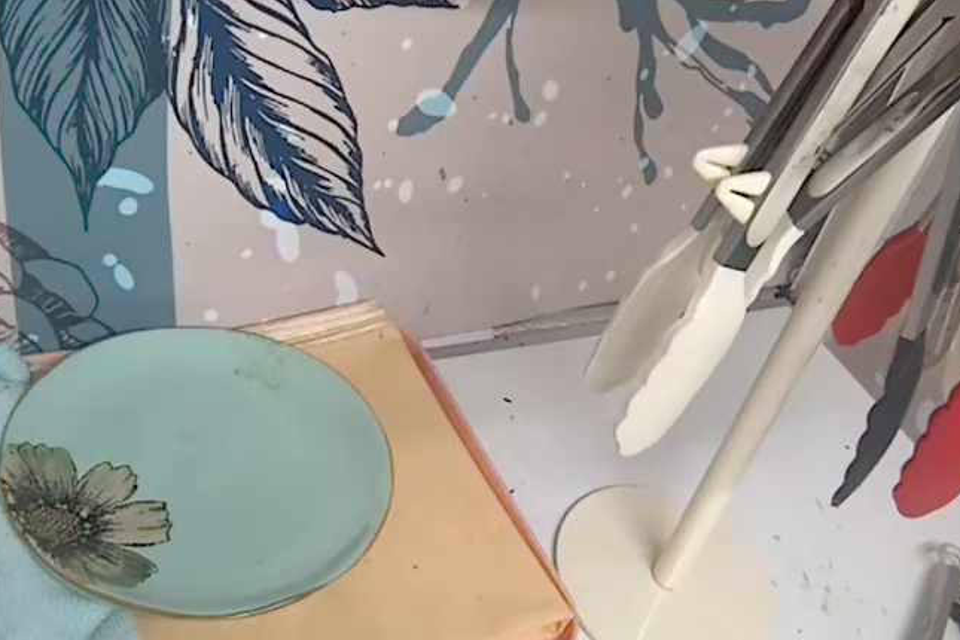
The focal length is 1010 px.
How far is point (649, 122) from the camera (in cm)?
76.1
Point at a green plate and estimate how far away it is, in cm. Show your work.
Location: (194, 453)
Opposite edges: (4, 439), (389, 503)
Apparent span = √((389 − 4)² + (503 − 439)²) = 390 px
Physical span ≈ 19.7 cm
Depth = focal length × physical span / apparent span = 1010 × 19.7 / 390 = 51.0 cm
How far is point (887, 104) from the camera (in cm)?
38.3
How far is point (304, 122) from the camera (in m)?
0.604
